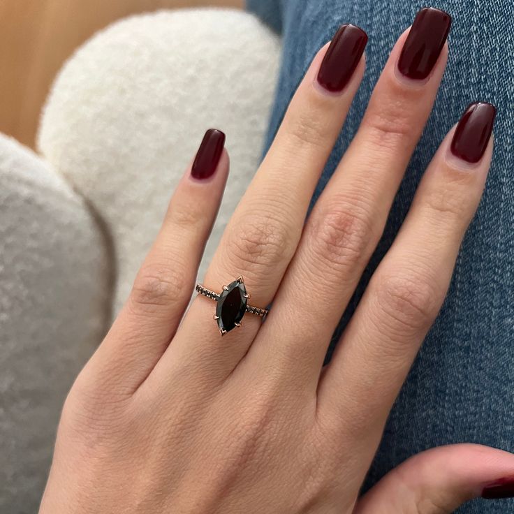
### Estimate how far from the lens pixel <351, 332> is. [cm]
19.1cm

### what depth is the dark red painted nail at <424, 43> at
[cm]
18.0cm

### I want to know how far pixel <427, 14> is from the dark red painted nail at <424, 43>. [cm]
0.7cm

